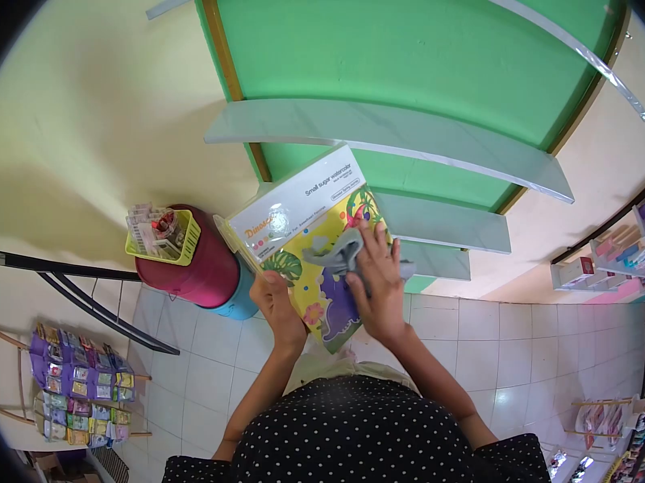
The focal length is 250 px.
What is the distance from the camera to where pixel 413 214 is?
0.519 m

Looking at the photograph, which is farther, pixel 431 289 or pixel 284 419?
pixel 431 289

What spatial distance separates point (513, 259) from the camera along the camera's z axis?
0.741m

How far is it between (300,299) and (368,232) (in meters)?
0.108

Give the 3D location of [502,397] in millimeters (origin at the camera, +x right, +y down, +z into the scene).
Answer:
(1038, 906, 940)

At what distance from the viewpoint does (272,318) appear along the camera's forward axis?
0.246 metres

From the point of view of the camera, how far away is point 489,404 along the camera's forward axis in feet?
3.074

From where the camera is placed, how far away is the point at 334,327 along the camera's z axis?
0.288 meters

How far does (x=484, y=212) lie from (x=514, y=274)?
1.820ft

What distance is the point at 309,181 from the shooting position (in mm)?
251

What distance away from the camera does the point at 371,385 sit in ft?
0.911

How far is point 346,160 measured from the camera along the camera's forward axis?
0.272 meters

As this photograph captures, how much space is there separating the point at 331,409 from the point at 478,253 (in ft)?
3.129

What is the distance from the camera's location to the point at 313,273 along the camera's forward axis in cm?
26.5

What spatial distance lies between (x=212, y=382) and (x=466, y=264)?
4.506ft

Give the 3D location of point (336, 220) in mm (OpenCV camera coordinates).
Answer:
(15, -23, 273)

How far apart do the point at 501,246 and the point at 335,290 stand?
449mm

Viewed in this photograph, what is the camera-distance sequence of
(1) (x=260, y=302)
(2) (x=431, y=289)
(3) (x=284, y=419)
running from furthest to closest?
(2) (x=431, y=289) > (1) (x=260, y=302) > (3) (x=284, y=419)

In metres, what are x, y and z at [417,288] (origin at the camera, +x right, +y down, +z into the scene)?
(0.521, 0.259, 1.280)

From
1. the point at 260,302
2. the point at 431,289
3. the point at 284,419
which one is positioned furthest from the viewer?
the point at 431,289

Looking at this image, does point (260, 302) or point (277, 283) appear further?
point (260, 302)

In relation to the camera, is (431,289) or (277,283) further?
(431,289)

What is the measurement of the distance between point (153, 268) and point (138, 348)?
1060 millimetres
